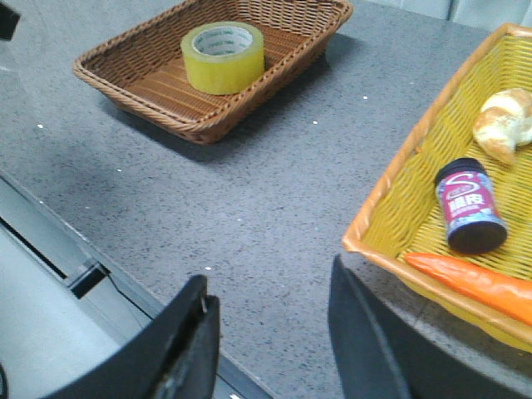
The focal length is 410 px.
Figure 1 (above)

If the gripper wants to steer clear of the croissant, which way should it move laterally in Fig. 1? left
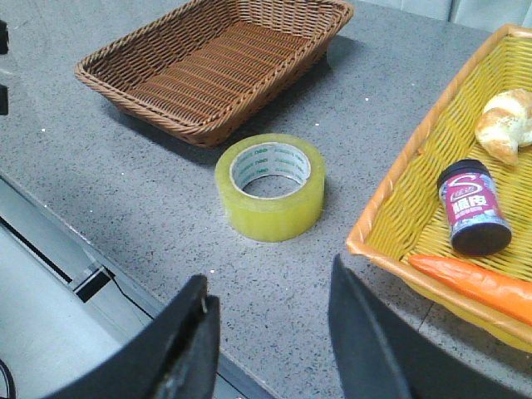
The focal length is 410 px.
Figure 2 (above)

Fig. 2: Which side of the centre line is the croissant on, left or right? right
